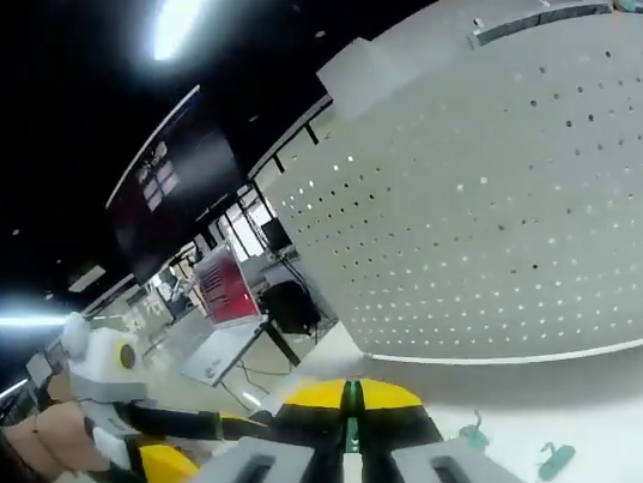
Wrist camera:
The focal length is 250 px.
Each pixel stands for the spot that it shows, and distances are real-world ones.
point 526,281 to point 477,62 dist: 8.8 inches
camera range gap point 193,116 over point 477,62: 16.0 inches
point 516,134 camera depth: 6.2 inches
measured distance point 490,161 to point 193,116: 26.5 inches
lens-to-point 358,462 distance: 9.5 inches
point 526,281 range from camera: 8.0 inches
